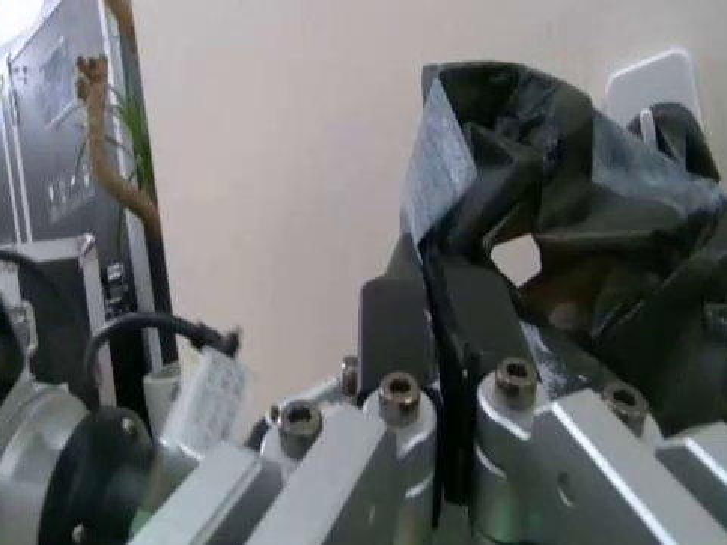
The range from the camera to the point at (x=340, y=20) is 19 inches.
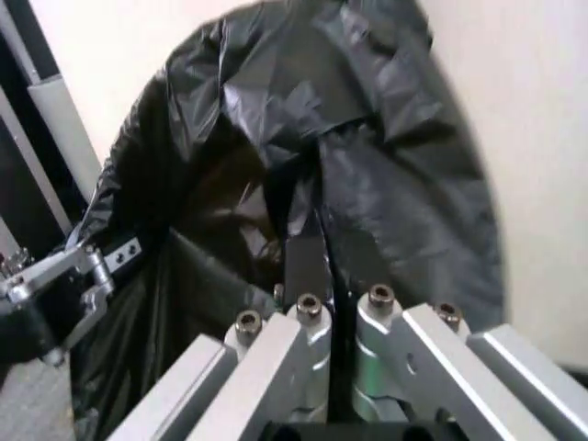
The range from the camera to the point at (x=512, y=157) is 15 inches.
